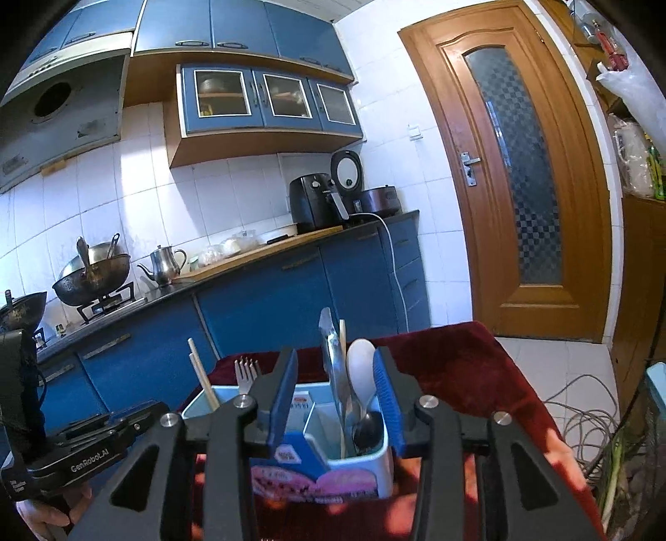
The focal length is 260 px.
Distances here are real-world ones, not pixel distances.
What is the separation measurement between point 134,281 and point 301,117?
1.090m

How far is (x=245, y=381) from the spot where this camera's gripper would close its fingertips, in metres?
0.141

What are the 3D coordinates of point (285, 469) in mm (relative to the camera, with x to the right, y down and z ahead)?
(-39, 146, 167)

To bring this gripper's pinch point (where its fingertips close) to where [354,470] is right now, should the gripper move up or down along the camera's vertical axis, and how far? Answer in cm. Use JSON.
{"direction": "down", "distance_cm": 10.8}

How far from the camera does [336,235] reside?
0.945 metres

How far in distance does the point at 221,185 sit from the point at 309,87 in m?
0.729

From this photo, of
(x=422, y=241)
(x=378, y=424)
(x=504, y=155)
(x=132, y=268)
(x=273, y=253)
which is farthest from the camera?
(x=422, y=241)

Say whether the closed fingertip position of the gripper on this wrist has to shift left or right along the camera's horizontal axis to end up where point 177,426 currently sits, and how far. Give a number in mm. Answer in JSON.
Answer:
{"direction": "left", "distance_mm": 51}

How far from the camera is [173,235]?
969mm

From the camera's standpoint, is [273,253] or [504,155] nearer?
[273,253]

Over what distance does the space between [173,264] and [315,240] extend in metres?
0.598

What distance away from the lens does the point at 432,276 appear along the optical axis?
1473 millimetres

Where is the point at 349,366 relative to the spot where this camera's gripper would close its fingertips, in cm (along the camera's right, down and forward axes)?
(1.2, 2.7, 7.4)

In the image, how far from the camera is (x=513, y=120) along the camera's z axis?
2.606 feet

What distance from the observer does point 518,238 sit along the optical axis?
3.348 feet

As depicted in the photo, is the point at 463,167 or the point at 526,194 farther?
the point at 463,167

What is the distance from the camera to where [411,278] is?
137.7cm

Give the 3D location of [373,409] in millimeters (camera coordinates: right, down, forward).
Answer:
(35, 108, 210)

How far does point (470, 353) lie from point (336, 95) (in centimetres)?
156.3

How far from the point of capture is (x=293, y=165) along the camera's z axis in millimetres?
1402

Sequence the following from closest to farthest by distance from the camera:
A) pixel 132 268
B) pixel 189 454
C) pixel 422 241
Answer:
1. pixel 189 454
2. pixel 132 268
3. pixel 422 241

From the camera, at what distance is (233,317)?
27.08 inches

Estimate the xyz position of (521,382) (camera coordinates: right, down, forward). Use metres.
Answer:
(0.245, 0.122, 0.250)

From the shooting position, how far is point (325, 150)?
4.907 feet

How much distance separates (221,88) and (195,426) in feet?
4.041

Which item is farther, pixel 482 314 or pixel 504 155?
pixel 482 314

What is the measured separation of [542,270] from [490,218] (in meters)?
0.394
